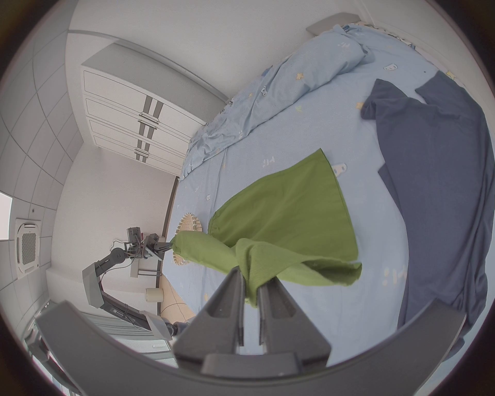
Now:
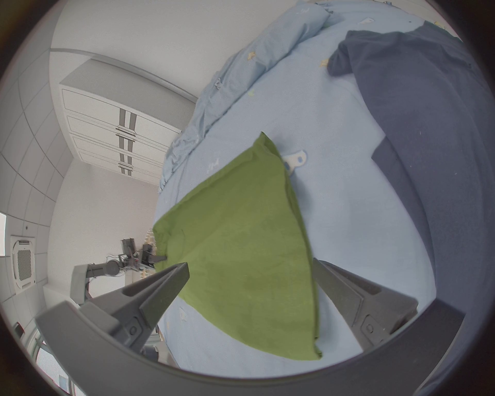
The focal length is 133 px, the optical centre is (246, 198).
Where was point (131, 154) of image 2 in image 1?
[150, 141]
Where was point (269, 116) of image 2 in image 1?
[319, 134]
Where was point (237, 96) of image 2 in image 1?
[284, 107]
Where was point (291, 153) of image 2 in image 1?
[337, 164]
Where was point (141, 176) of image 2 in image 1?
[155, 164]
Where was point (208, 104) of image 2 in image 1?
[254, 108]
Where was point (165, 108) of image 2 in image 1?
[191, 100]
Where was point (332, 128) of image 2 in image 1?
[360, 154]
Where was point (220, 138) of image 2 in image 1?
[271, 140]
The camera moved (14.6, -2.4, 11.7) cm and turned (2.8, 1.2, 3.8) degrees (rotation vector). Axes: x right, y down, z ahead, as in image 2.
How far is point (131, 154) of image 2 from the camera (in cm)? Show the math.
Match in image 1: (150, 141)
Lens distortion: too large to triangulate
Depth by eye ≈ 136.5 cm
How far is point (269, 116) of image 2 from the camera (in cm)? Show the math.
Match in image 1: (319, 134)
Lens distortion: too large to triangulate
Depth by eye ≈ 22.4 cm
